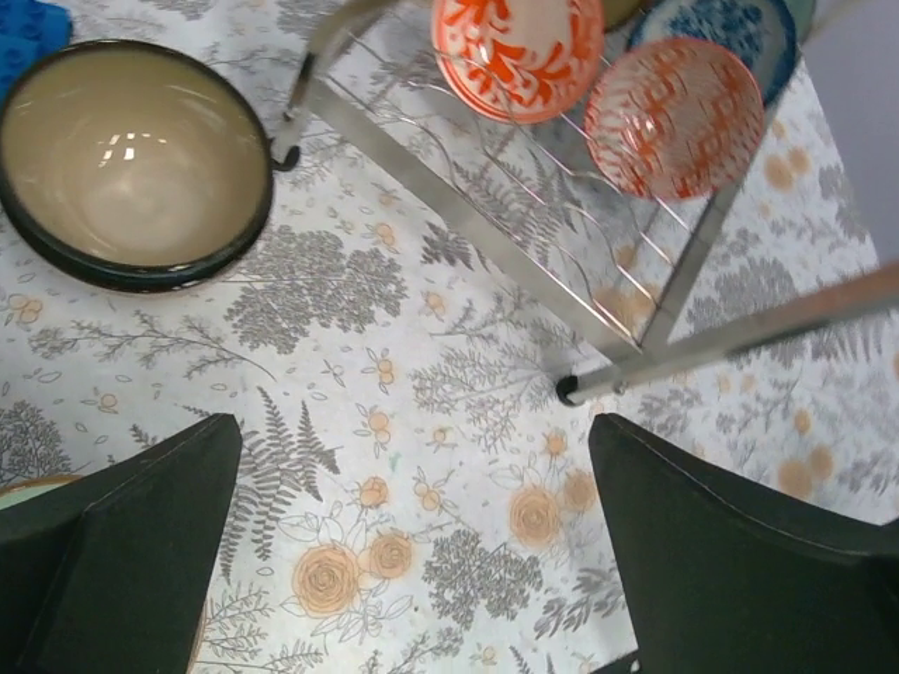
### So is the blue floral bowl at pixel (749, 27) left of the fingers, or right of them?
right

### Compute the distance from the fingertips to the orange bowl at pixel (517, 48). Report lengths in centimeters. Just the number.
37.1

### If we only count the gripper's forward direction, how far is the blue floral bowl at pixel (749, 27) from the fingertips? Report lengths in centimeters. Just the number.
37.6

